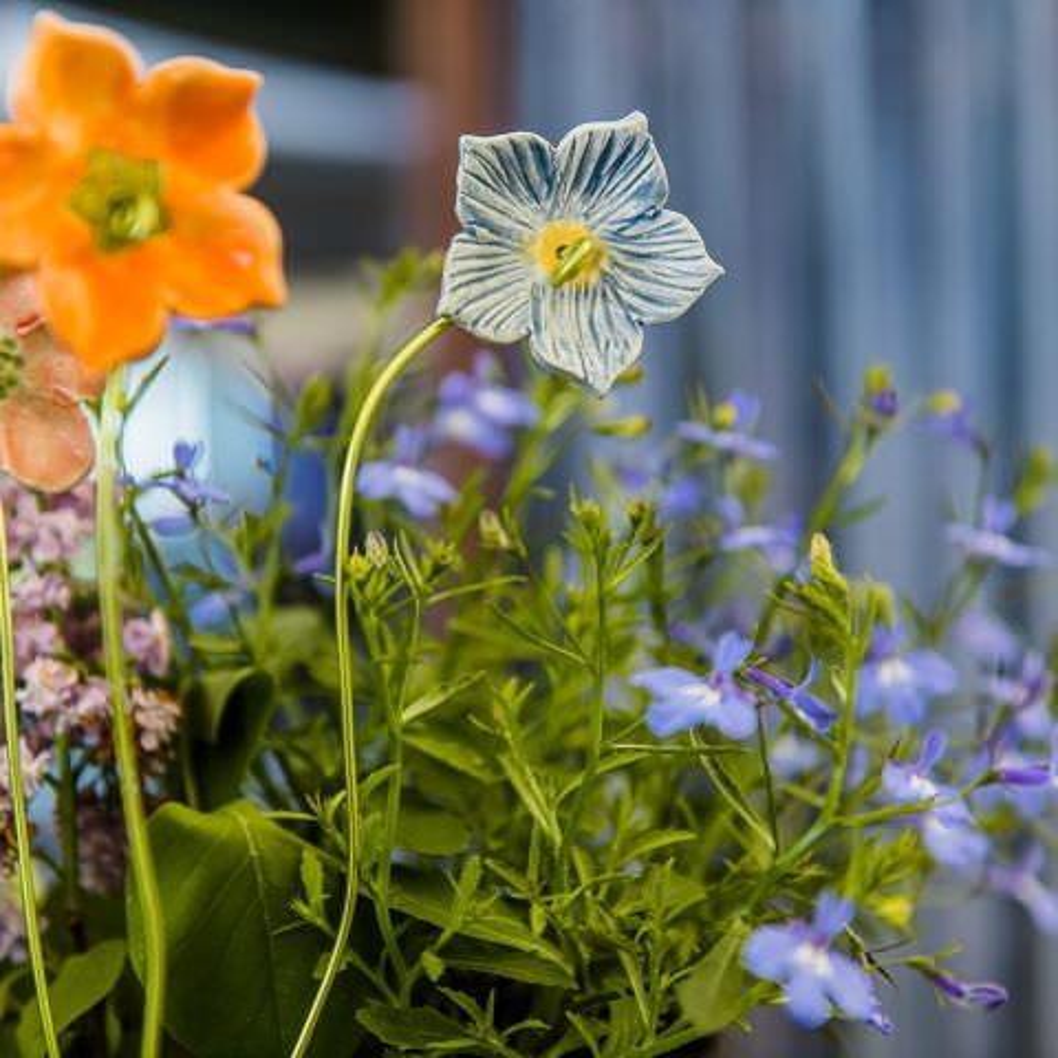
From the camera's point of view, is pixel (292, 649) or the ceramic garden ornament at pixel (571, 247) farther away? Pixel (292, 649)
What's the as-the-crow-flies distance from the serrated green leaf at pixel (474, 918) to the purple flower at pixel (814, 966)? 0.078 m
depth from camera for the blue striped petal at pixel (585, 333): 0.508 m
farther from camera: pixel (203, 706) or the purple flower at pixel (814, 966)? Pixel (203, 706)
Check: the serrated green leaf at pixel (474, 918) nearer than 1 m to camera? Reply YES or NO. YES
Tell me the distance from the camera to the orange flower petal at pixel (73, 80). 0.482 m
